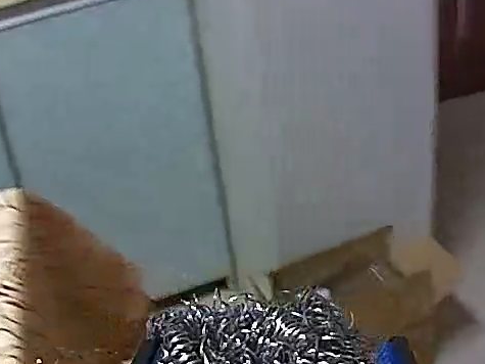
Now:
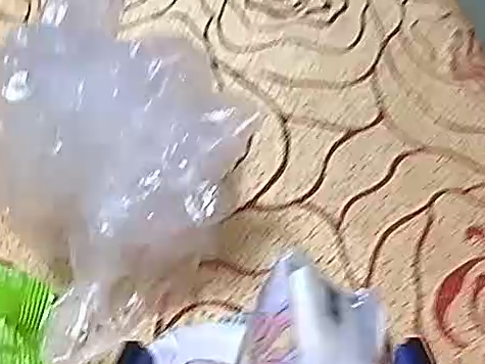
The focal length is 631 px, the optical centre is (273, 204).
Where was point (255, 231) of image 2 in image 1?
out of view
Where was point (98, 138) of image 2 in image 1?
out of view
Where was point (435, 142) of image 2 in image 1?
out of view
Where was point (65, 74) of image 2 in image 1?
out of view
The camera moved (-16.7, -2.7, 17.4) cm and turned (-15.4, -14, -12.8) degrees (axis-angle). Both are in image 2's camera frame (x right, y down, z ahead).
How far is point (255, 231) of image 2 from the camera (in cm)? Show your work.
Match in image 1: out of view, so can't triangulate
Depth by eye ≈ 21.0 cm
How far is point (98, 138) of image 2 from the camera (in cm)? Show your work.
Match in image 1: out of view, so can't triangulate
Depth by eye ≈ 16.9 cm
